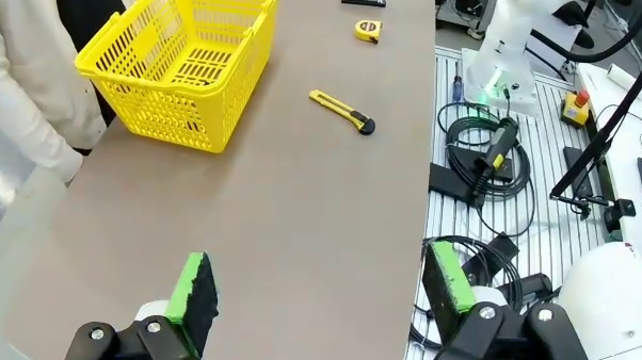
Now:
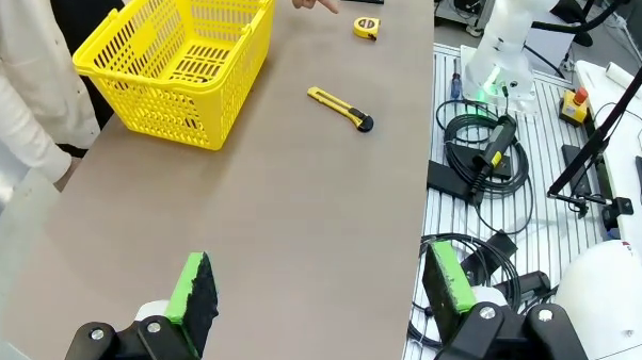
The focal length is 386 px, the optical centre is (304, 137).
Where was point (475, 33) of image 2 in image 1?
[476, 36]
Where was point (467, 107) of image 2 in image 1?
[469, 109]
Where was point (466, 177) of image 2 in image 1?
[468, 179]
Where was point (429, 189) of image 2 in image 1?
[430, 191]
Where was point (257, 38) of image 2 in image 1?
[259, 41]
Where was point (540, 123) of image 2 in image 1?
[541, 125]
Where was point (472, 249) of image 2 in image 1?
[474, 252]
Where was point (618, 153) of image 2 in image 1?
[619, 155]
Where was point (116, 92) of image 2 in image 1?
[118, 95]
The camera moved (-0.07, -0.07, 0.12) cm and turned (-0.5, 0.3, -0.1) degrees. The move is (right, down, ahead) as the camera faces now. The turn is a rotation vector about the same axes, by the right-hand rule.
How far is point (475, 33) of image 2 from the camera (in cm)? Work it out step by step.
Match in image 1: (476, 36)
Lens distortion: too large to triangulate
Estimated depth ~ 242.5 cm
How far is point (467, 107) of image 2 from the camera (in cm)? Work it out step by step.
Match in image 1: (469, 109)
Lens distortion: too large to triangulate
Estimated depth ~ 94.6 cm
